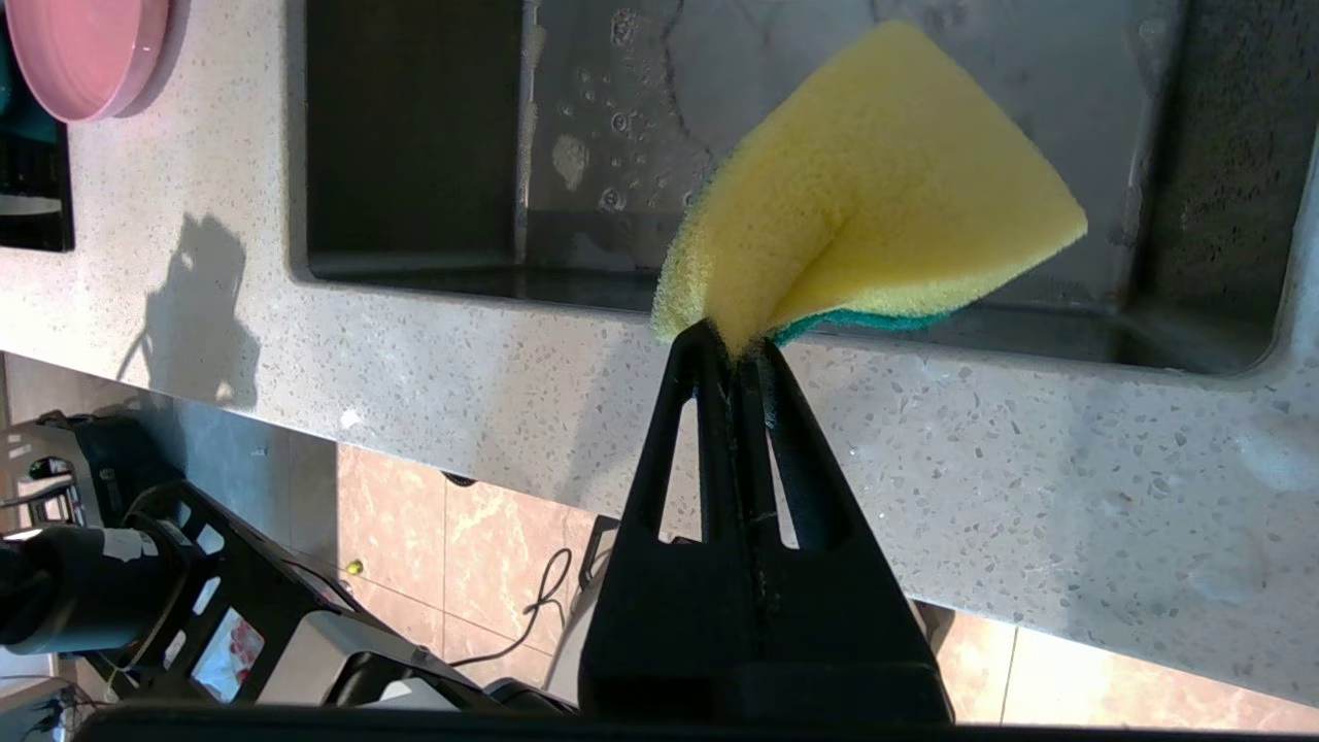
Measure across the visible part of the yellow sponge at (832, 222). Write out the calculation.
True span ≈ 4.7 cm
Edges: (758, 127), (907, 317)
Span in pixels = √((907 − 758)² + (317 − 127)²) = 241 px
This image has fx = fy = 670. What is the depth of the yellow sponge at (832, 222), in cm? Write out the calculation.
Depth = focal length × true span ÷ span in pixels = 670 × 4.7 ÷ 241 = 13.1 cm
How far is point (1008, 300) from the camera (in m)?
0.42
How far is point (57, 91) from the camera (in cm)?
51.4
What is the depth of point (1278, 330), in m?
0.22
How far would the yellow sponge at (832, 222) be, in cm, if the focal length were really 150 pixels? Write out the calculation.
Depth = focal length × true span ÷ span in pixels = 150 × 4.7 ÷ 241 = 2.9 cm
